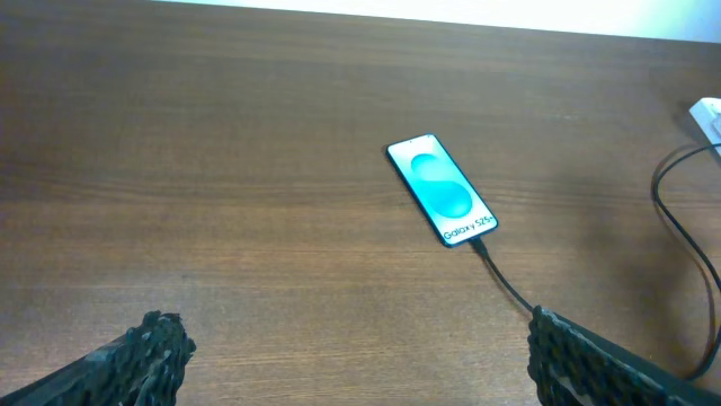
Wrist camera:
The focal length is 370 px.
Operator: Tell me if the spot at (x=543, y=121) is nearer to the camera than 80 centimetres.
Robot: yes
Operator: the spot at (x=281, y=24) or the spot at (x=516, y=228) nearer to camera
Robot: Of the spot at (x=516, y=228) and the spot at (x=281, y=24), the one nearer the lens is the spot at (x=516, y=228).
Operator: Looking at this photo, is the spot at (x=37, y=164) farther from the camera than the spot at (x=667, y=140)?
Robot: no
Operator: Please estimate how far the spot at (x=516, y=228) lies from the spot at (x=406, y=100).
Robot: The direct distance between the spot at (x=516, y=228) and the spot at (x=406, y=100) works out to 24.2 centimetres.
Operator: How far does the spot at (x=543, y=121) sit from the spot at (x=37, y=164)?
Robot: The distance separating the spot at (x=37, y=164) and the spot at (x=543, y=121) is roughly 66.7 centimetres.
